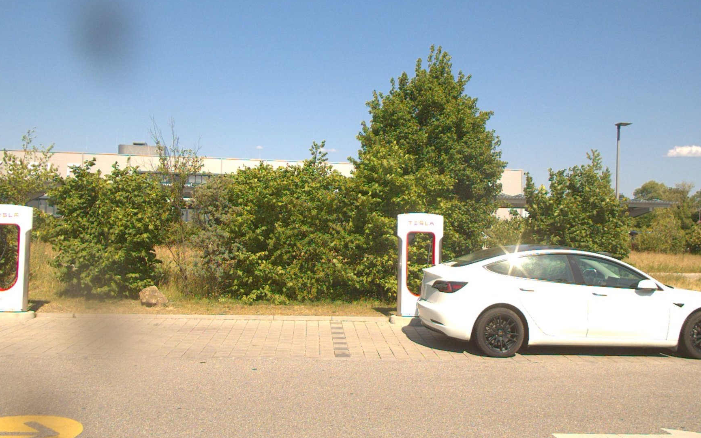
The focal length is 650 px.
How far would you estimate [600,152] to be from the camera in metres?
35.8

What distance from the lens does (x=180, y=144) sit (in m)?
13.5

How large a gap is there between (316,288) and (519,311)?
5.12 meters

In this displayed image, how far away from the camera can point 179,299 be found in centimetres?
1339

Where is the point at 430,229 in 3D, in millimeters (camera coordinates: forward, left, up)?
(11245, -1375, -182)

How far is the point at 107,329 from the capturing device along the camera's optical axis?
1004cm

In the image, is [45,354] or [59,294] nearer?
[45,354]

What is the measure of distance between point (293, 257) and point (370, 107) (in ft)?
17.1

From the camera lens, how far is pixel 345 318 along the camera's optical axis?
11.3m

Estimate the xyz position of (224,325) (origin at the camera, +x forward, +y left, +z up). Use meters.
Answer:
(10.66, 2.06, -1.66)

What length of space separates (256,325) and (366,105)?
8.28 m

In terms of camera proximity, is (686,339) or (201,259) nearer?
(686,339)

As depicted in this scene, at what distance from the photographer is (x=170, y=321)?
10.9 meters

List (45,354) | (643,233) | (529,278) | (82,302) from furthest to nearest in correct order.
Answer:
1. (643,233)
2. (82,302)
3. (529,278)
4. (45,354)

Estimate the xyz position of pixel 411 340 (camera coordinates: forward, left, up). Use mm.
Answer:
(9782, -908, -1722)

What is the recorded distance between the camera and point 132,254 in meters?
13.1

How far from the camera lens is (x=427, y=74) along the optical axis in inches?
651

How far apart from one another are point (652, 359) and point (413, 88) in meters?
9.76

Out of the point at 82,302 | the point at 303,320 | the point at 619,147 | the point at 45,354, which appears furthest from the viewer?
the point at 619,147

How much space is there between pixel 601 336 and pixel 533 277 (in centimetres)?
121

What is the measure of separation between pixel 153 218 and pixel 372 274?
15.1 ft

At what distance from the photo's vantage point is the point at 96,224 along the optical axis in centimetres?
1360

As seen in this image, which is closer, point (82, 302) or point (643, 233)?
point (82, 302)
